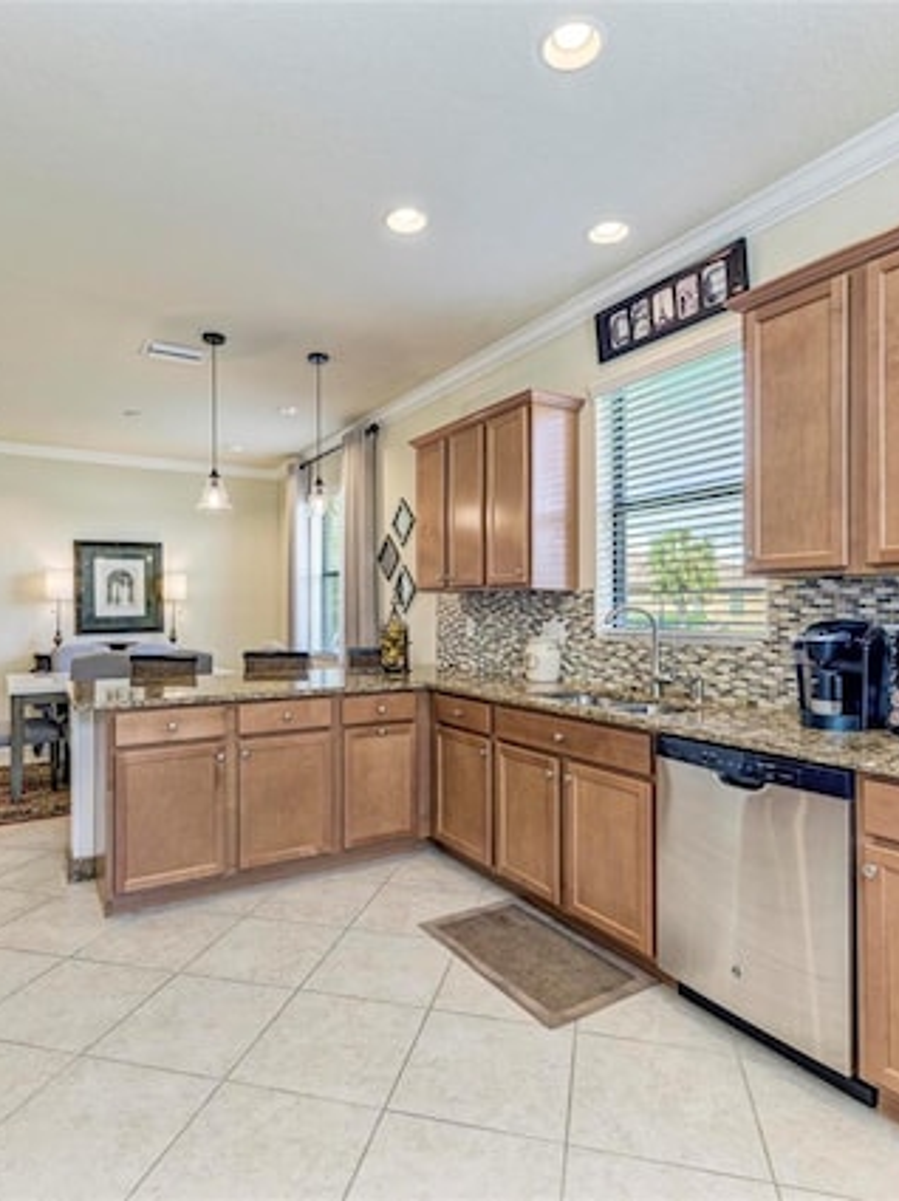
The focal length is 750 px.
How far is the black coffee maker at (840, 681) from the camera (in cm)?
230.9
